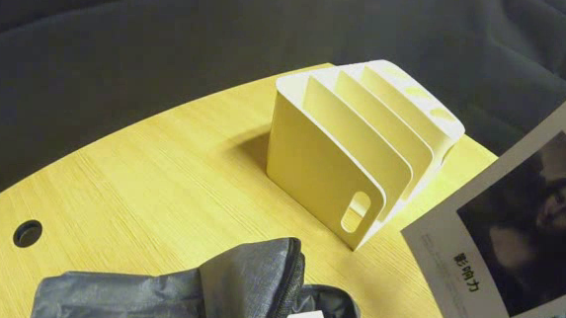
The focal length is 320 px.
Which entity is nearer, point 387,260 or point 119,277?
point 119,277

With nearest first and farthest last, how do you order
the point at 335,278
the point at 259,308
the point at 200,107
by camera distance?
the point at 259,308 < the point at 335,278 < the point at 200,107

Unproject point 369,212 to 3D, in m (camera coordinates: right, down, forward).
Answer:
(0.117, 0.077, 0.406)

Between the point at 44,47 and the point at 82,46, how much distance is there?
6.5 cm

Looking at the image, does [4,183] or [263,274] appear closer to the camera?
[263,274]

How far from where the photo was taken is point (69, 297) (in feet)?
0.941

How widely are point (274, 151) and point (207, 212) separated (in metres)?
0.157

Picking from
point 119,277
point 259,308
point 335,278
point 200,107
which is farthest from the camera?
point 200,107

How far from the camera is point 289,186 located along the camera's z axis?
0.527m

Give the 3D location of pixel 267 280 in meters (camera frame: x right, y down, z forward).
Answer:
(-0.007, 0.068, 0.144)

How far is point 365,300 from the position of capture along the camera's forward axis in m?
0.396

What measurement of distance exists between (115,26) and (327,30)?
51.5 centimetres

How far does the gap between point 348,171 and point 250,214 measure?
0.591ft

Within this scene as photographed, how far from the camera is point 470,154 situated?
2.522 ft

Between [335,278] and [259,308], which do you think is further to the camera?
[335,278]

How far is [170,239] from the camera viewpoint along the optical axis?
426mm

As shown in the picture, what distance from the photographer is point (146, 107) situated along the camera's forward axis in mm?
613

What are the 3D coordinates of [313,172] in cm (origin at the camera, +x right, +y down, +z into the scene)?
(4.5, 2.1, 46.5)

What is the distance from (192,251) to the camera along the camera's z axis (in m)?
0.417

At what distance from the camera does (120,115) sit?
0.572 meters

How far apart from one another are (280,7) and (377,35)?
281mm

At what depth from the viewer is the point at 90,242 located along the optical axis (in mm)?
394

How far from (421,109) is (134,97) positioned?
53.6cm
